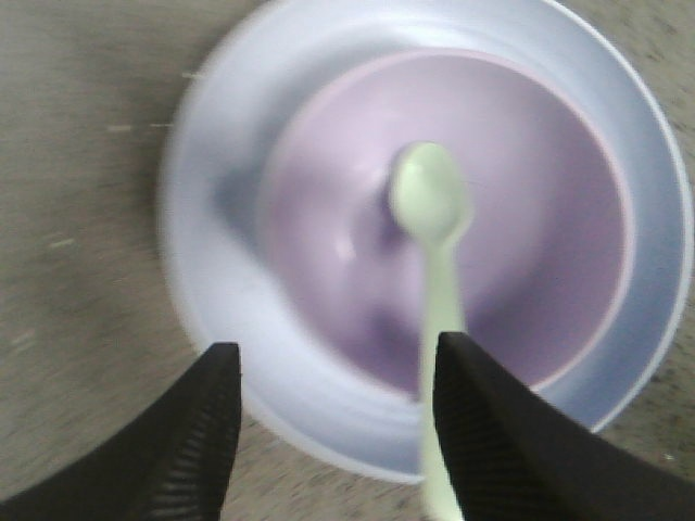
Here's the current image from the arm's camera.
<question>If the gripper were to line up with the spoon at (430, 203), would it shift left or right?</question>
<answer>right</answer>
<question>The spoon at (430, 203): how far in front of the fingers, along the direction the hand points in cm? Digits only.</question>
<answer>12.9</answer>
